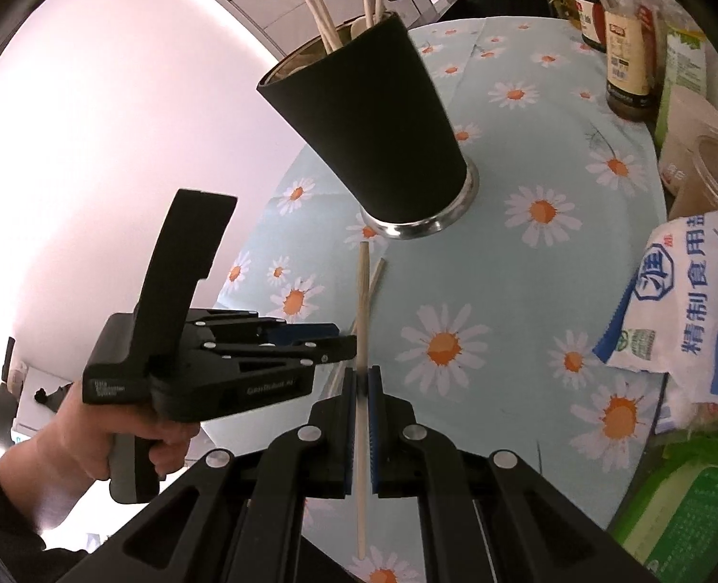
**Work out how far the table seen at (529, 294) is from the camera's viewpoint. [centimeters]**
17.4

**What's the as-the-crow-flies distance from the point at (171, 454) to the black cup seen at (377, 126)? [centimeters]**
23.8

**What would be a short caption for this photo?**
Handheld grippers with a thin wooden stick

**Need depth of the black cup seen at (377, 126) from the camera. [centimeters]**
15.6

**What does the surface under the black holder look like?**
It is a table covered with a light blue cloth printed with white daisies.

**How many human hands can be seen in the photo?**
One hand

**Let me know the depth of the point at (197, 389). [centimeters]**
10.5

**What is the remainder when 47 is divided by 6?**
The remainder is 5, since 6 times 7 is 42.

